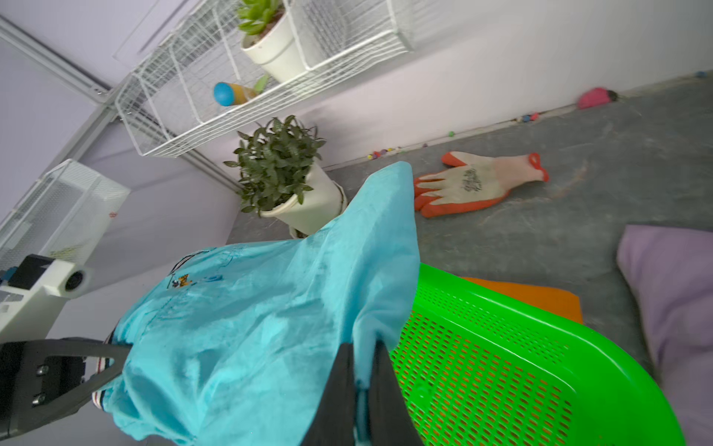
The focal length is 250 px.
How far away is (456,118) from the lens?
51.2 cm

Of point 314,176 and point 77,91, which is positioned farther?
point 77,91

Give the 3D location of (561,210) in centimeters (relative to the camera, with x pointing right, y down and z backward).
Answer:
(30.2, -1.2, -36.8)

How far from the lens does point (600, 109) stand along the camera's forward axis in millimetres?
402

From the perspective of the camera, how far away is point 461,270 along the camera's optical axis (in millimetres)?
400

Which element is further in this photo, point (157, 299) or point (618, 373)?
point (157, 299)

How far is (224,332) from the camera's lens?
0.610 feet

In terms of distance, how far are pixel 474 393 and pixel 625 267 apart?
229 mm

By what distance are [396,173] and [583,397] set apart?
0.301m

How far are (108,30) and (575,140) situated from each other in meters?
0.854

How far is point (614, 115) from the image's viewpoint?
1.276ft

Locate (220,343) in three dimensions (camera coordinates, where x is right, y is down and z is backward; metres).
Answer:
(-0.100, 0.086, -0.184)

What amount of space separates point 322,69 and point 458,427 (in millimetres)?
425

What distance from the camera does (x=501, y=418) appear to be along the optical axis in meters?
0.283

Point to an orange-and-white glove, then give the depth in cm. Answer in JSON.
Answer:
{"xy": [479, 182], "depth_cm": 43.0}

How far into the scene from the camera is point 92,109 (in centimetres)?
57.4

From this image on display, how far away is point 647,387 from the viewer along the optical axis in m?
0.181

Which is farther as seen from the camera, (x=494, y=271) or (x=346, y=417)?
(x=494, y=271)
